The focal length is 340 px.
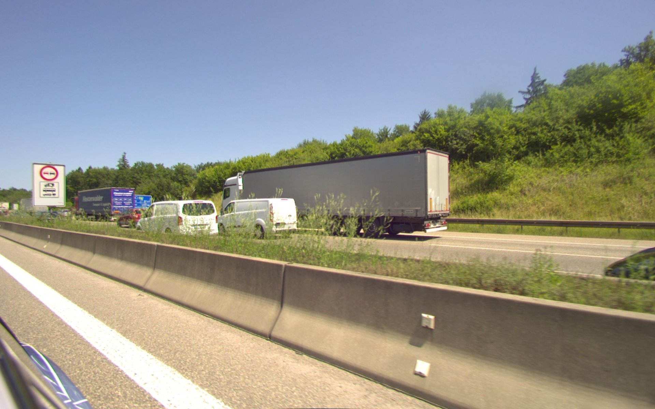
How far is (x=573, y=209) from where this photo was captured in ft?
65.3

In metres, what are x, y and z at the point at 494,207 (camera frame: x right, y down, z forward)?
(11.41, 0.29, 22.50)

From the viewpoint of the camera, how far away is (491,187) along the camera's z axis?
24.6m

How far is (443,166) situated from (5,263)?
15.5m

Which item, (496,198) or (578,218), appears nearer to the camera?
(578,218)

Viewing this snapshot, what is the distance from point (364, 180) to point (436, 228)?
4179 millimetres

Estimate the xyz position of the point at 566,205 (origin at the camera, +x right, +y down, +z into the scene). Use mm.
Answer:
(14470, 122, 20150)

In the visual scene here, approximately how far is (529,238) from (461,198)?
3508 millimetres

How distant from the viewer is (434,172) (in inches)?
574

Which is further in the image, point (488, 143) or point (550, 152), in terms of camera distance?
point (488, 143)

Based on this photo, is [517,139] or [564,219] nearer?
[564,219]

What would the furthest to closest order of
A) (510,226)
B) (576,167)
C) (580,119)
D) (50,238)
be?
(580,119) → (576,167) → (510,226) → (50,238)

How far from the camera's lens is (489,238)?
1610 cm

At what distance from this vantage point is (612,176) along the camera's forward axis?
68.4 ft

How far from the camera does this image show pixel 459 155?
52.6 ft

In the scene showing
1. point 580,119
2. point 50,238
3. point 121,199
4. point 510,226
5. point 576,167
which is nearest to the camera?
point 50,238

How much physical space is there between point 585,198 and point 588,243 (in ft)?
28.1

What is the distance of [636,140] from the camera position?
21810 millimetres

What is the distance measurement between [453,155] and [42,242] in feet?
55.3

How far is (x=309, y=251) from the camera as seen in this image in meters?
12.8

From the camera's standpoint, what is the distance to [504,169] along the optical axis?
953 inches

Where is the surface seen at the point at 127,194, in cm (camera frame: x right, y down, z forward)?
(-2351, -109, 4100)

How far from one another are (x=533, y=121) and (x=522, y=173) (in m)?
5.35
